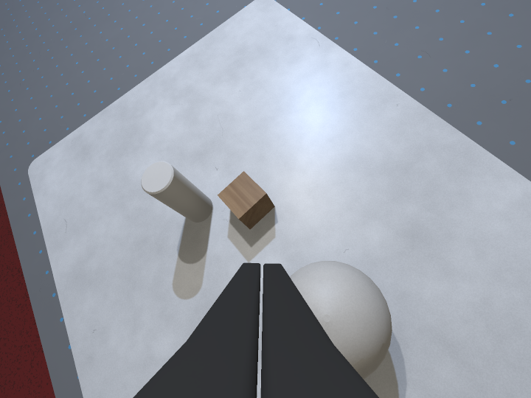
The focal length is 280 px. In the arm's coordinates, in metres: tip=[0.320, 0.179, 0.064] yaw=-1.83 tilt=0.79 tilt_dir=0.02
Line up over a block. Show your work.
Block: at (246, 200)
Going straight down, the gripper lands at: (288, 288)
Offset right in the picture ~ -0.037 m
Offset up in the picture ~ 0.068 m
Picture right, in the arm's axes = (cos(yaw), sin(yaw)) = (cos(-1.83), sin(-1.83)) = (-0.256, -0.967)
Picture up, in the arm's axes = (-sin(yaw), cos(yaw)) = (0.967, -0.256)
Move = offset right * picture right + offset up * picture up = -0.037 * (-0.256, -0.967) + 0.068 * (0.967, -0.256) = (0.075, 0.018) m
Goal = tip + move = (0.320, 0.179) + (0.075, 0.018) = (0.395, 0.197) m
Length of the move = sqrt(0.075**2 + 0.018**2) = 0.077 m
Lined up already (within 0.02 m)? 0.077 >= 0.02, so no
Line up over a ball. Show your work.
Ball: at (348, 311)
Going straight down, the gripper lands at: (288, 288)
Offset right in the picture ~ 0.031 m
Offset up in the picture ~ -0.011 m
Picture right, in the arm's axes = (cos(yaw), sin(yaw)) = (cos(-1.83), sin(-1.83)) = (-0.256, -0.967)
Picture up, in the arm's axes = (-sin(yaw), cos(yaw)) = (0.967, -0.256)
Move = offset right * picture right + offset up * picture up = 0.031 * (-0.256, -0.967) + (-0.011) * (0.967, -0.256) = (-0.019, -0.027) m
Goal = tip + move = (0.320, 0.179) + (-0.019, -0.027) = (0.301, 0.152) m
Length of the move = sqrt((-0.019)**2 + (-0.027)**2) = 0.033 m
Lined up already (within 0.02 m)? 0.033 >= 0.02, so no
